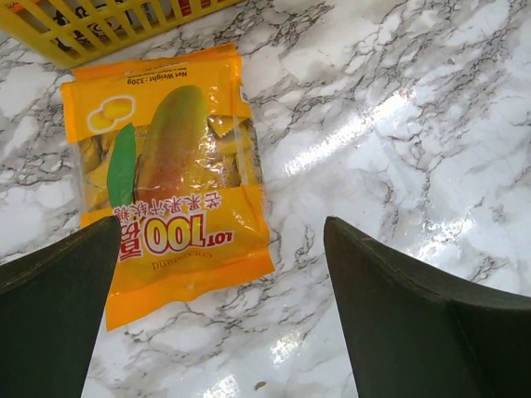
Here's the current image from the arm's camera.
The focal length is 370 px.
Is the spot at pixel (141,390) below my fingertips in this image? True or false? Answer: True
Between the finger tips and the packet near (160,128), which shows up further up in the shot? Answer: The packet near (160,128)
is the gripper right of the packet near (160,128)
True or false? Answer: True
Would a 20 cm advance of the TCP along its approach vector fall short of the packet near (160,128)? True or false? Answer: False
